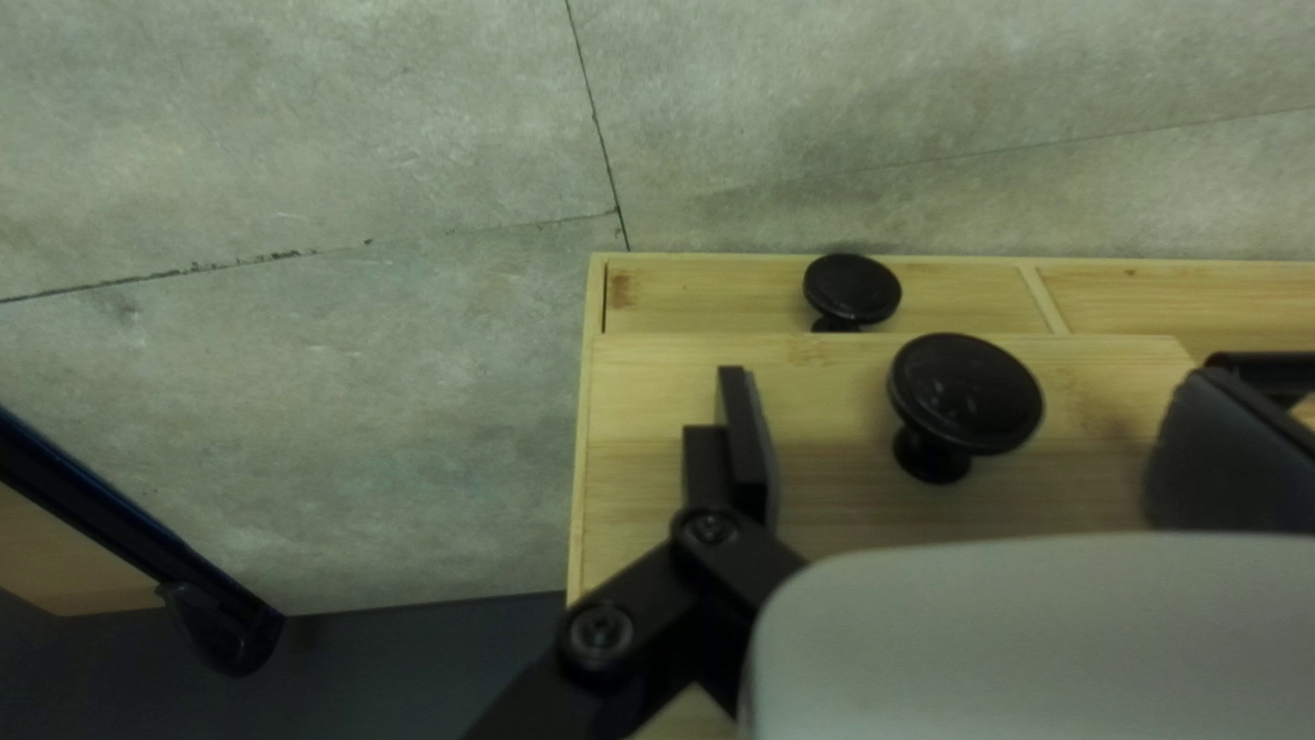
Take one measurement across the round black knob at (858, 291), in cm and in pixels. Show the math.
Real span ≈ 3.1 cm
Edge pixels: (804, 293), (901, 291)
Span in pixels = √((901 - 804)² + (293 - 291)²) = 97 px
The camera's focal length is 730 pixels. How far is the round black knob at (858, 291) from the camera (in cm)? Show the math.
Depth = focal length × real span / span in pixels = 730 × 3.1 / 97 = 23.3 cm
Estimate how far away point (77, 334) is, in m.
0.305
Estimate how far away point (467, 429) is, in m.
0.364
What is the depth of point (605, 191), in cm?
25.7
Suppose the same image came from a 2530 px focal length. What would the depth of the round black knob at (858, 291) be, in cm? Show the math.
Depth = focal length × real span / span in pixels = 2530 × 3.1 / 97 = 80.9 cm
